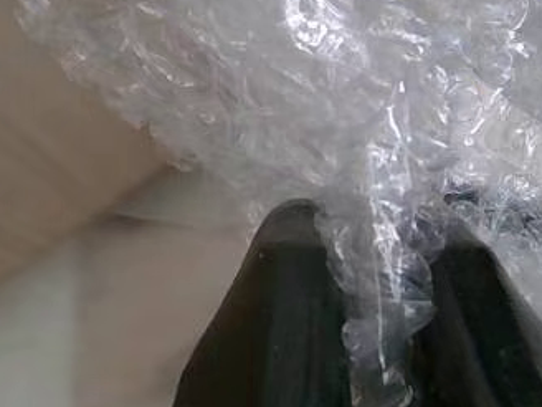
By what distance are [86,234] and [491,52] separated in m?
0.769

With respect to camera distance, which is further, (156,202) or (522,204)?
(156,202)

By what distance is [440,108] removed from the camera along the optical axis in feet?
0.317

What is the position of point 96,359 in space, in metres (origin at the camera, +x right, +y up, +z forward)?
(-0.201, -0.180, 0.798)

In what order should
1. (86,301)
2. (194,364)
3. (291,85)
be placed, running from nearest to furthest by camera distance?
(194,364) < (291,85) < (86,301)

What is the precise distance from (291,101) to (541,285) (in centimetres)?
4.7

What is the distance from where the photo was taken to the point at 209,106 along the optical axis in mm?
103

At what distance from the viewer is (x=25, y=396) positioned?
0.803m

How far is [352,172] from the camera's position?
0.277 ft

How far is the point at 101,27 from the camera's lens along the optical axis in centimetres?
11.0

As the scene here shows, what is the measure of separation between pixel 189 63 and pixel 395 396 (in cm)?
5.9

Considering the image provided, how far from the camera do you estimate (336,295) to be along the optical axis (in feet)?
0.229

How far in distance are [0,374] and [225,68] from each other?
2.650ft

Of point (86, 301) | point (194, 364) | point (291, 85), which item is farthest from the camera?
point (86, 301)

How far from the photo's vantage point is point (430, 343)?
0.068 metres

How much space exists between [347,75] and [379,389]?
4.4cm

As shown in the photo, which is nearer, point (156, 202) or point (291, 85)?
point (291, 85)

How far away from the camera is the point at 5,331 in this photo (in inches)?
32.30

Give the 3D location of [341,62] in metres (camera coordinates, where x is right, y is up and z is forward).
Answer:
(0.010, 0.020, 0.094)

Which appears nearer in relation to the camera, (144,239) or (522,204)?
(522,204)

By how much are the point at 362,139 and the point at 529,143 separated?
0.042 metres

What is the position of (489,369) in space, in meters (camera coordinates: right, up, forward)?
(0.020, -0.015, 0.061)

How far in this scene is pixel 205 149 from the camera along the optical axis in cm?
10.7
